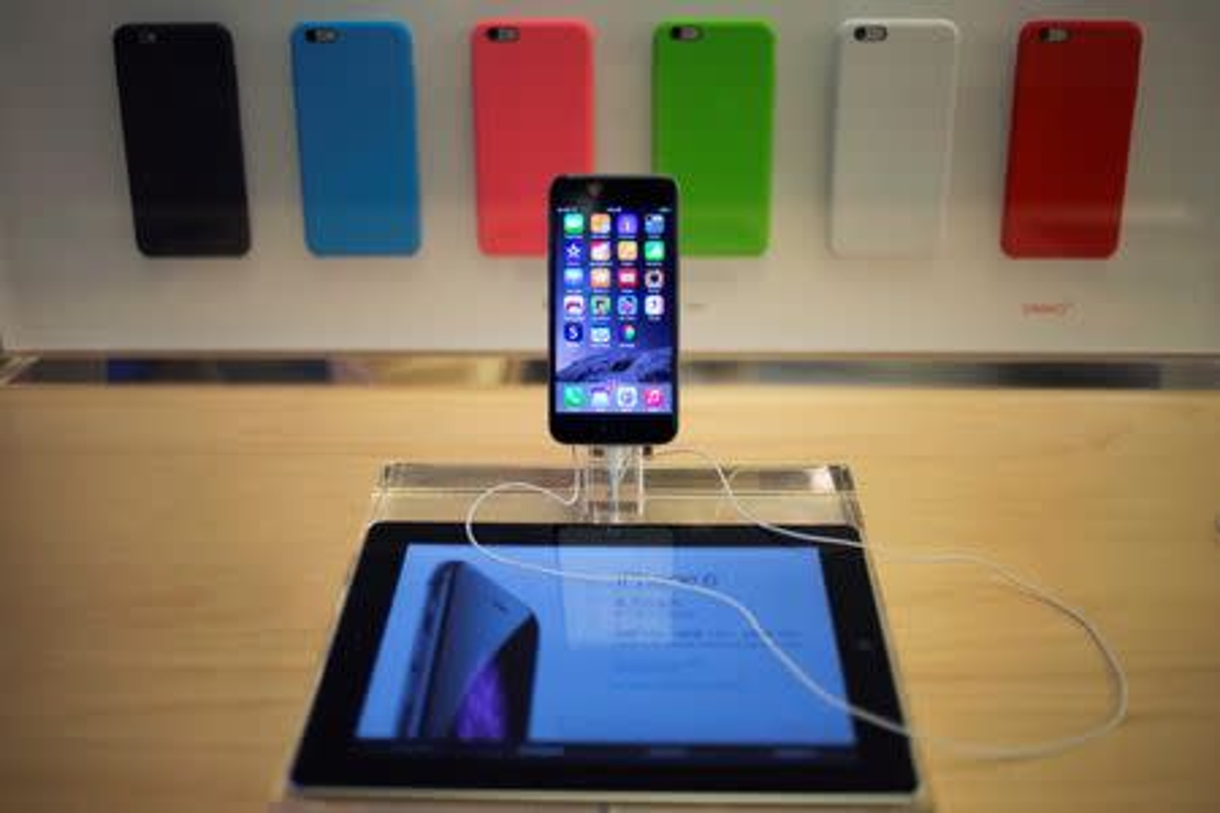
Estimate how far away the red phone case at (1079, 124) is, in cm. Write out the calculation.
Edge pixels: (1081, 19), (1060, 259)
True size ≈ 20.4 cm
Size in pixels = √((1081 − 1060)² + (259 − 19)²) = 241 px
Focal length ≈ 1360 px
Depth = focal length × true size ÷ size in pixels = 1360 × 20.4 ÷ 241 = 115.1 cm
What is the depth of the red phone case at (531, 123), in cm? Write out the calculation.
Edge pixels: (531, 19), (531, 256)
True size ≈ 20.2 cm
Size in pixels = 256 − 19 = 237 px
Depth = focal length × true size ÷ size in pixels = 1360 × 20.2 ÷ 237 = 115.9 cm
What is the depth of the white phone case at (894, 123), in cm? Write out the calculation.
Edge pixels: (897, 19), (882, 257)
True size ≈ 20.3 cm
Size in pixels = √((897 − 882)² + (257 − 19)²) = 238 px
Depth = focal length × true size ÷ size in pixels = 1360 × 20.3 ÷ 238 = 116.0 cm
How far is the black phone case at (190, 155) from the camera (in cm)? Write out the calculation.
Edge pixels: (171, 23), (194, 257)
True size ≈ 20.4 cm
Size in pixels = √((194 − 171)² + (257 − 23)²) = 235 px
Depth = focal length × true size ÷ size in pixels = 1360 × 20.4 ÷ 235 = 118.1 cm
